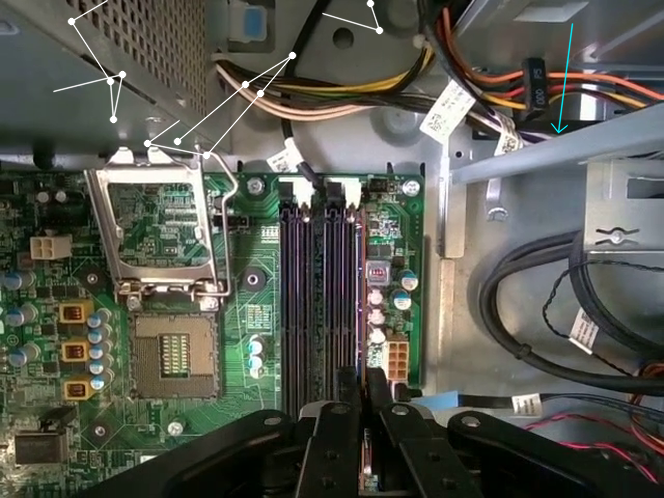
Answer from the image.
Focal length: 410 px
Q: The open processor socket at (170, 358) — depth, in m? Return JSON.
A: {"result_m": 0.195}
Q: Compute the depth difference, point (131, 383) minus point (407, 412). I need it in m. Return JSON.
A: {"result_m": 0.078}
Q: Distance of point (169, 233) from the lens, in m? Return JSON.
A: {"result_m": 0.190}
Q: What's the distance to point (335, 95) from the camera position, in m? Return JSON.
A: {"result_m": 0.184}
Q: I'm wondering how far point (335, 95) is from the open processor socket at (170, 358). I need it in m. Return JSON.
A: {"result_m": 0.145}
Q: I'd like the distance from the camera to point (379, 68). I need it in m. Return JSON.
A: {"result_m": 0.195}
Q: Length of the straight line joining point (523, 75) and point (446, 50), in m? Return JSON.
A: {"result_m": 0.046}
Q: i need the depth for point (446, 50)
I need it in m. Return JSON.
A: {"result_m": 0.144}
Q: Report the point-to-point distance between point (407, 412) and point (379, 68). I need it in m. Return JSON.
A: {"result_m": 0.155}
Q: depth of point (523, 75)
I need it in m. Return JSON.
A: {"result_m": 0.168}
